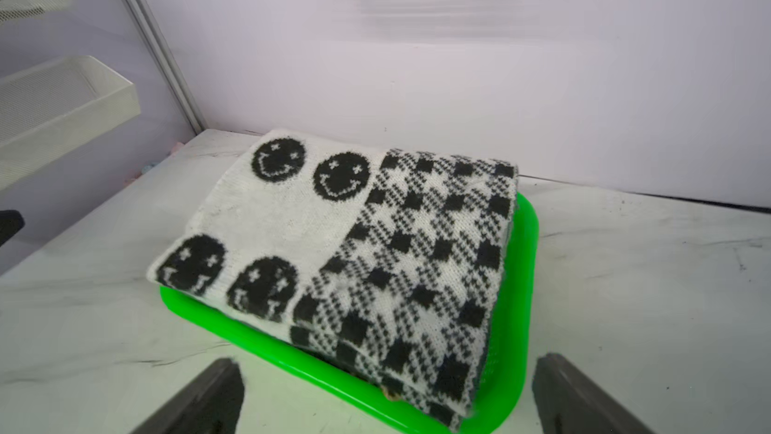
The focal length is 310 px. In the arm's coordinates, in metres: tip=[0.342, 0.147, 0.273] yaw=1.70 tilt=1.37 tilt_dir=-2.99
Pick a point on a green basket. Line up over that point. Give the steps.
Green basket: pixel (503, 376)
Spot straight below the gripper: below the picture
Error right in the picture ~ 0.071 m
Error up in the picture ~ 0.066 m
Picture right, in the arm's axes = (cos(yaw), sin(yaw)) = (cos(1.70), sin(1.70)) = (-0.129, 0.992)
Picture up, in the arm's axes = (-sin(yaw), cos(yaw)) = (-0.992, -0.129)
Move = error right * picture right + error up * picture up = 0.071 * (-0.129, 0.992) + 0.066 * (-0.992, -0.129) = (-0.075, 0.062) m
Target = tip + move = (0.342, 0.147) + (-0.075, 0.062) = (0.267, 0.209) m
Distance to move = sqrt((-0.075)**2 + 0.062**2) = 0.097 m
Lined up before the move (within 0.02 m)? 0.097 >= 0.02, so no
